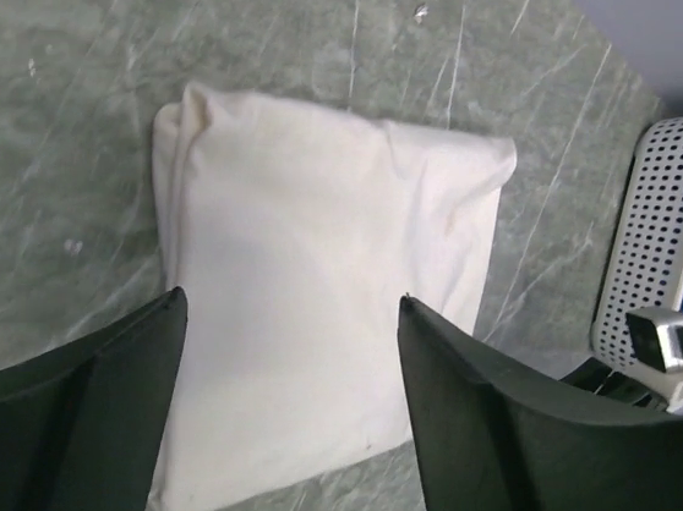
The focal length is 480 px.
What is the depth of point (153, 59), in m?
0.22
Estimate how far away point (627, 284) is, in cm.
55.6
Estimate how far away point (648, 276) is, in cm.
53.3
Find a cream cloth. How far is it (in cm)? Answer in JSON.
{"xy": [305, 214], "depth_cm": 25.5}
